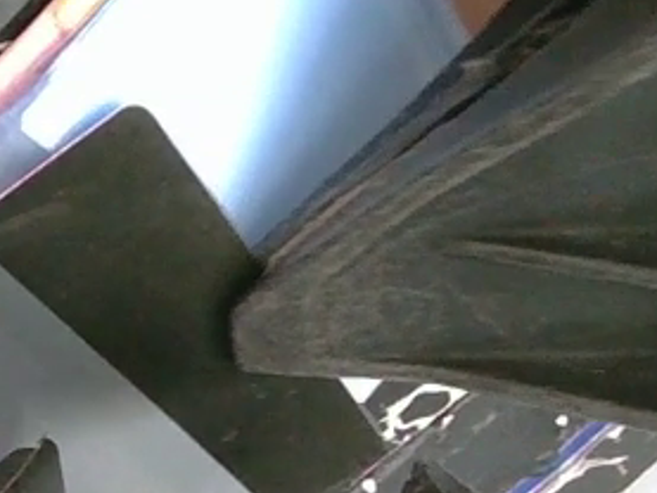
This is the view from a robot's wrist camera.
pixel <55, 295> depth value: 0.144 m.
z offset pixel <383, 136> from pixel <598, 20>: 0.022 m.
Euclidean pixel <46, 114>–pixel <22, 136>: 0.004 m.
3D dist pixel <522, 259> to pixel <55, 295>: 0.065 m.
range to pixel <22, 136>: 0.135 m.
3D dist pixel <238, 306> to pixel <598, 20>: 0.062 m.
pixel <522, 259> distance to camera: 0.138 m.
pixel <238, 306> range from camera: 0.150 m.
